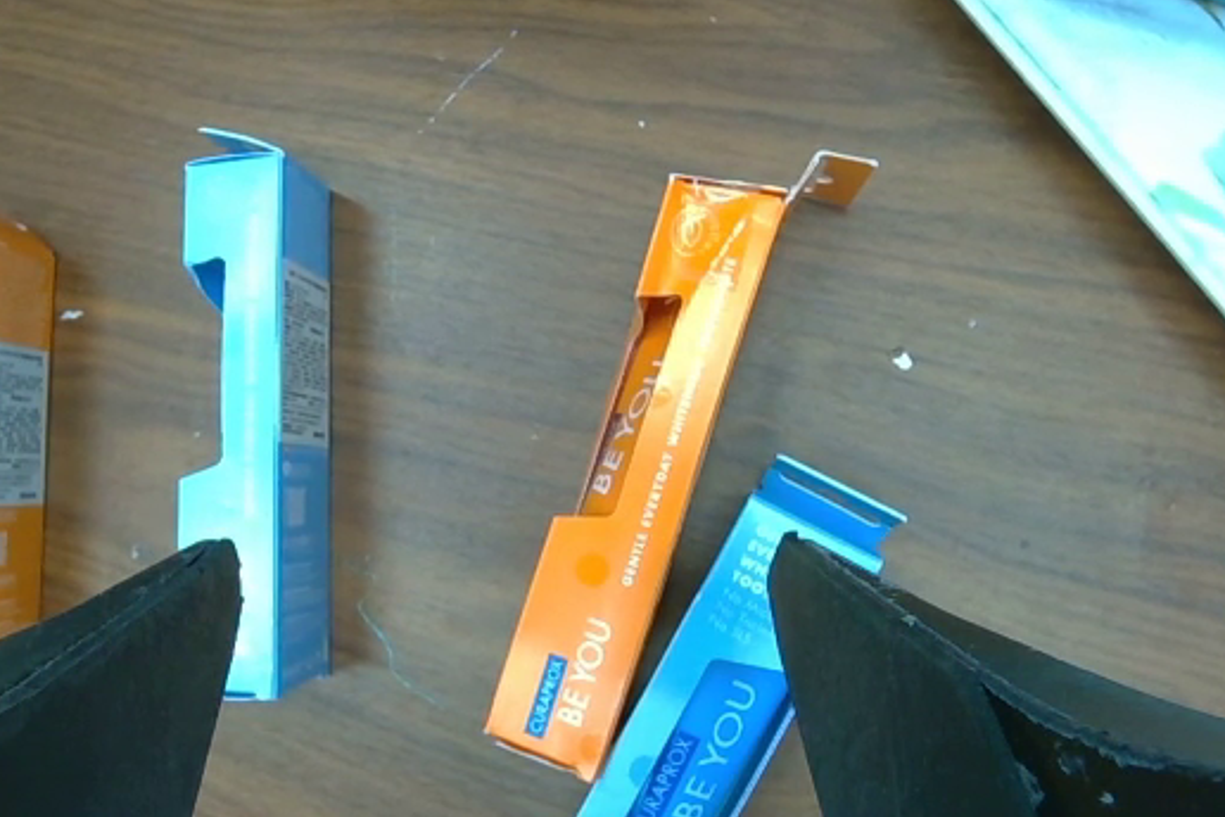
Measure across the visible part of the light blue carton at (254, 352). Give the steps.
Real size ≈ 16.4 cm
Edge pixels: (254, 141), (254, 699)
Apparent size = 699 - 141 = 558 px
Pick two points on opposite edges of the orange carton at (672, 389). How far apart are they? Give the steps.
Real size ≈ 15.9 cm
Edge pixels: (509, 747), (766, 185)
Apparent size = √((766 - 509)² + (747 - 185)²) = 618 px
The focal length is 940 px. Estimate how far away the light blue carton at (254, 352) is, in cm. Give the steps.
Distance = focal length × real size / apparent size = 940 × 16.4 / 558 = 27.6 cm
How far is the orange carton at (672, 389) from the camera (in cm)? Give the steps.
Distance = focal length × real size / apparent size = 940 × 15.9 / 618 = 24.2 cm
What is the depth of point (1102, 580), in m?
0.247
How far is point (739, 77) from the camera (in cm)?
27.7
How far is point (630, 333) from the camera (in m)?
0.276
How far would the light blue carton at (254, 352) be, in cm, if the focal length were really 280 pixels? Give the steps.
Distance = focal length × real size / apparent size = 280 × 16.4 / 558 = 8.2 cm
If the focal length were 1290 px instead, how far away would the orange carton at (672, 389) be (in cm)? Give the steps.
Distance = focal length × real size / apparent size = 1290 × 15.9 / 618 = 33.2 cm
